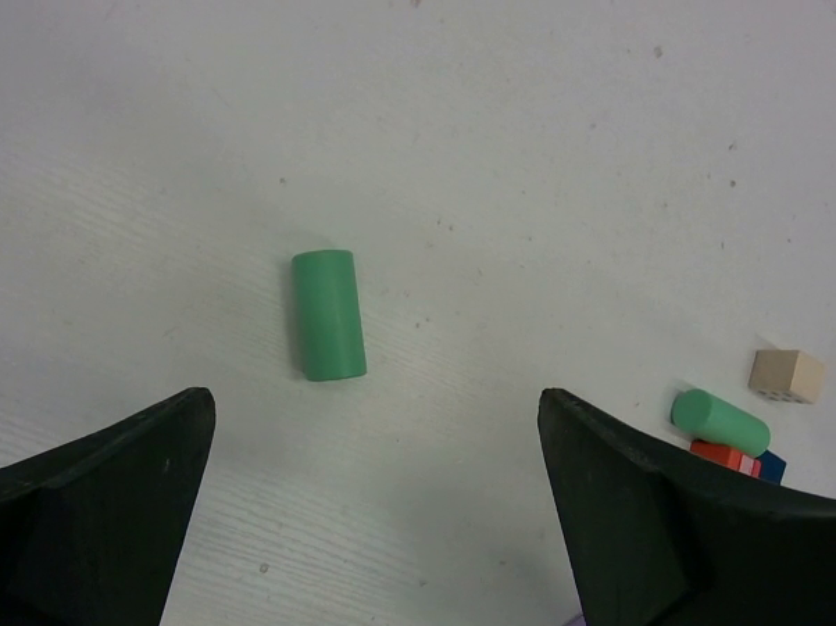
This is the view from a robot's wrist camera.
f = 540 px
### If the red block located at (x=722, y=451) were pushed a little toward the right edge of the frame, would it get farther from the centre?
Yes

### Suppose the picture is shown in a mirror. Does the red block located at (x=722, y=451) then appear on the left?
Yes

